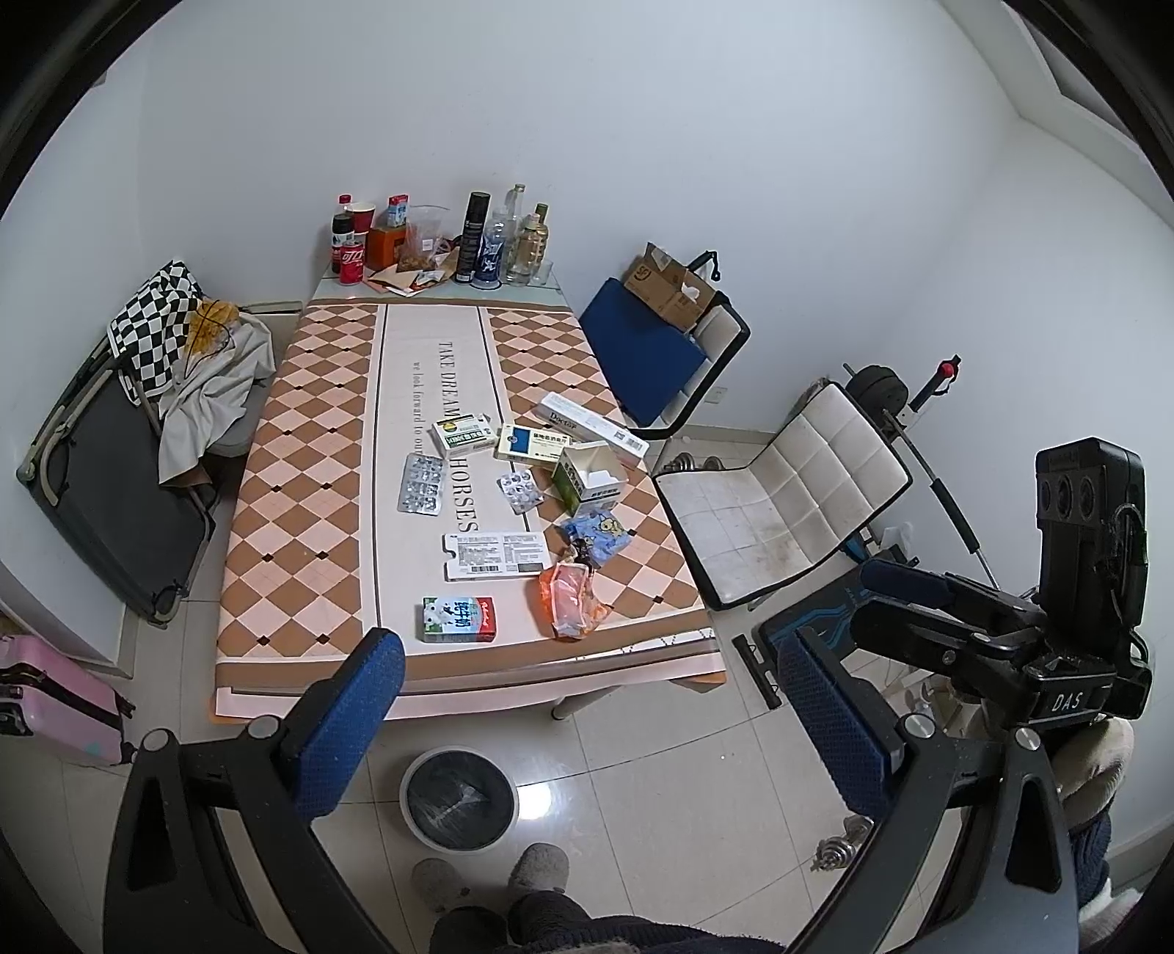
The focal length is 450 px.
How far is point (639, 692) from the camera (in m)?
1.260
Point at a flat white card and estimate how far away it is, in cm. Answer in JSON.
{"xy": [496, 556], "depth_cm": 59.1}
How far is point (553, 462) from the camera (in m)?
0.723
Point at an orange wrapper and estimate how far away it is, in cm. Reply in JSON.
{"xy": [573, 600], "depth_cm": 56.4}
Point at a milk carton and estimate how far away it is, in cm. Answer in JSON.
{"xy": [457, 618], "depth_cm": 50.0}
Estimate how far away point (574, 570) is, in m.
0.573
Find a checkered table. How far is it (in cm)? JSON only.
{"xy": [294, 529], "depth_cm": 51.0}
